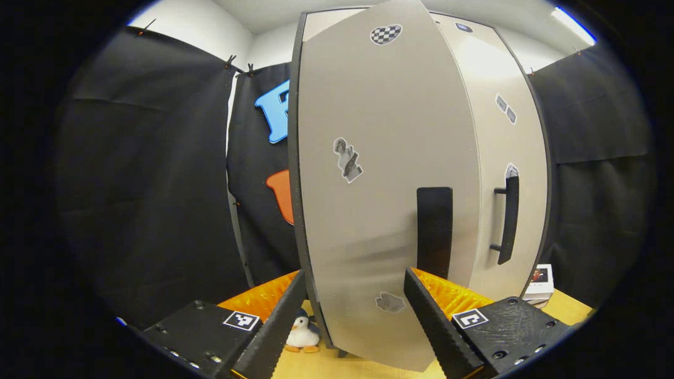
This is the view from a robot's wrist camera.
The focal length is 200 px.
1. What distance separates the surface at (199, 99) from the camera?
0.698 m
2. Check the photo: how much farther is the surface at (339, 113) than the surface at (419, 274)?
0.135 m
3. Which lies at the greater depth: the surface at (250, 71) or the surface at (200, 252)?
The surface at (250, 71)
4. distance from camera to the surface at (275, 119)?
0.963 m
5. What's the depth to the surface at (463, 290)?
0.092 m
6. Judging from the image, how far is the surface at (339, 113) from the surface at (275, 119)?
0.823 m
